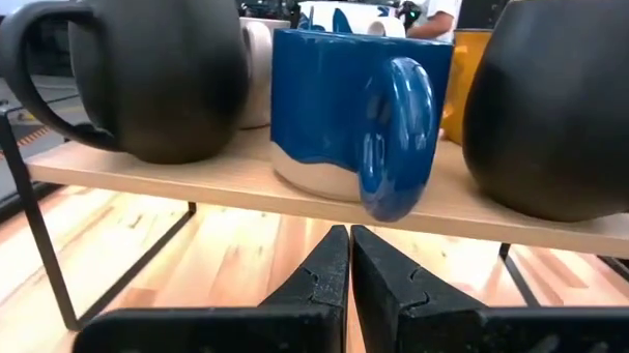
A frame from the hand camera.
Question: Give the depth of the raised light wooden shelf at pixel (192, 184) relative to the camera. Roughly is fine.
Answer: about 202 millimetres

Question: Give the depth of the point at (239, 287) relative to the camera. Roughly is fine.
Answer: about 340 millimetres

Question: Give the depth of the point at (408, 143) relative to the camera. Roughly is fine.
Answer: about 126 millimetres

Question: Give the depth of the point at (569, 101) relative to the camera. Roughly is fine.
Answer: about 147 millimetres

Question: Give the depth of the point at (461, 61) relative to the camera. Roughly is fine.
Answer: about 280 millimetres

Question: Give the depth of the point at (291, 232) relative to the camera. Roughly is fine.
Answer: about 440 millimetres

